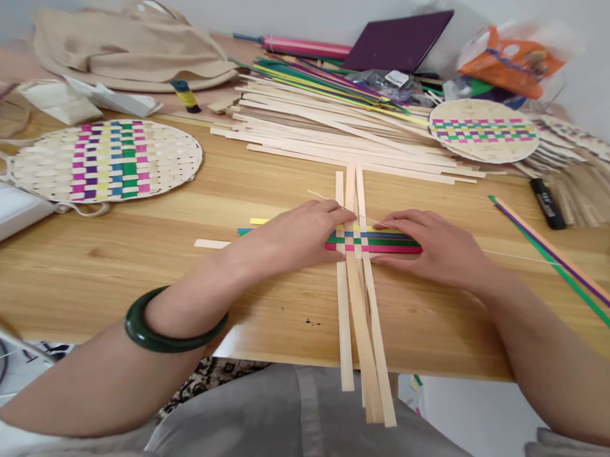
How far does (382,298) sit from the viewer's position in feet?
0.730

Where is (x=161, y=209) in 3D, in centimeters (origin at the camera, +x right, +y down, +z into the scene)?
(-17.5, -3.1, 27.1)

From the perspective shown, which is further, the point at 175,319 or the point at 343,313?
the point at 343,313

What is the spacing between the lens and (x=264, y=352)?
0.671 ft

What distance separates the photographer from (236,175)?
29.7 centimetres

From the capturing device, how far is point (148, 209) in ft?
0.889

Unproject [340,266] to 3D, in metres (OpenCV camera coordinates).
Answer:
(0.043, 0.061, 0.237)

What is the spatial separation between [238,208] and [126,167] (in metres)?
0.163

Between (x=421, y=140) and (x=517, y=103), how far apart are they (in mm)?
301

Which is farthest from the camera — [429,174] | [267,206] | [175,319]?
[429,174]

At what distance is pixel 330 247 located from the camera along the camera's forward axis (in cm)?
24.8

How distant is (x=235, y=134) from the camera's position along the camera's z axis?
0.330 meters

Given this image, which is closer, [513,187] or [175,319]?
[175,319]

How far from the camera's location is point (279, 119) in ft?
1.080

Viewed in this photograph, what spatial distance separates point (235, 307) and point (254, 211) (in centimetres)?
14.8

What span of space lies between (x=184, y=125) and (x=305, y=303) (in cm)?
39.3

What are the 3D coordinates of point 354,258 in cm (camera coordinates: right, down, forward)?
(6.1, 4.9, 24.1)

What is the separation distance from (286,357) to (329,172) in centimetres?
30.9

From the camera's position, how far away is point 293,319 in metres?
0.212

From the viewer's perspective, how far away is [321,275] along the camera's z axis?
0.233 metres

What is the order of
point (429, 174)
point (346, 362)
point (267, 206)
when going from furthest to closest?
point (429, 174)
point (267, 206)
point (346, 362)

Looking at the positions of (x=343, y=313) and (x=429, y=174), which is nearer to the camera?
(x=343, y=313)

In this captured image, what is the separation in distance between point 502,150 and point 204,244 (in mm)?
472
